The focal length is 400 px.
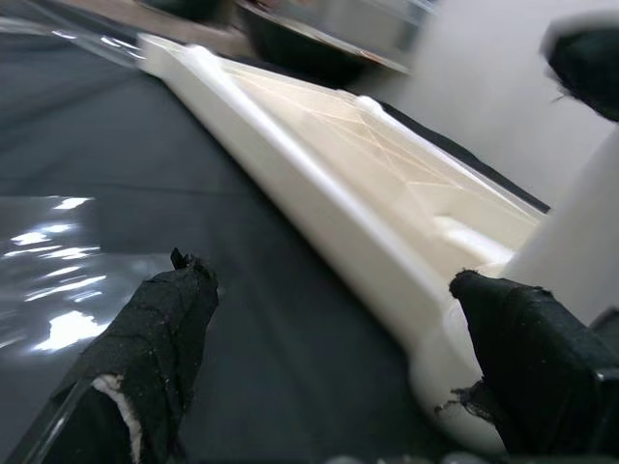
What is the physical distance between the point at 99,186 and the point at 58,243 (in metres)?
0.058

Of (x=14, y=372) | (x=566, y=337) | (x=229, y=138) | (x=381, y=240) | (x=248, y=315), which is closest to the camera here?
(x=566, y=337)

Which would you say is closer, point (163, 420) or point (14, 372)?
point (163, 420)

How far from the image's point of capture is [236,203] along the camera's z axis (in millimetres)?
259

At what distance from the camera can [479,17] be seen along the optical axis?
793 millimetres

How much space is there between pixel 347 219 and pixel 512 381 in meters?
0.150

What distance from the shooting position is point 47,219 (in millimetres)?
178

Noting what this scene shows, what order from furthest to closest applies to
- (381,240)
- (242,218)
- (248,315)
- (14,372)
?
1. (242,218)
2. (381,240)
3. (248,315)
4. (14,372)

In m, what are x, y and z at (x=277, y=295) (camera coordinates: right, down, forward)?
(-0.019, 0.032, 0.196)

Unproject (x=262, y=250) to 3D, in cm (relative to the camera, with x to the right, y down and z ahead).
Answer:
(-2.9, 1.1, 22.5)

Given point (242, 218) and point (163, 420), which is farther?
point (242, 218)

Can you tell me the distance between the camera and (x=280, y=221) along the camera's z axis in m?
0.261

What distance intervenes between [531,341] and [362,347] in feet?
0.396

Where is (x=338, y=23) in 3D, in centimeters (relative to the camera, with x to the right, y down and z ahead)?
(4.7, -41.1, 77.5)

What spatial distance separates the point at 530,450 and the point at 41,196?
21.7 cm

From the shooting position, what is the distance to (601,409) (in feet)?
0.195

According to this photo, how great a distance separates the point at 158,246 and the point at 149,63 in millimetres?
307

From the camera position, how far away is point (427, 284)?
0.189m

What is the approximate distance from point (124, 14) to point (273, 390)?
0.963 metres

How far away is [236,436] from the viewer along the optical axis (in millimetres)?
127

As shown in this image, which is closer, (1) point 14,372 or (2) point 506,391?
(2) point 506,391

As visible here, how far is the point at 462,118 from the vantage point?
819 mm

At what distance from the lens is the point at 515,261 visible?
144mm
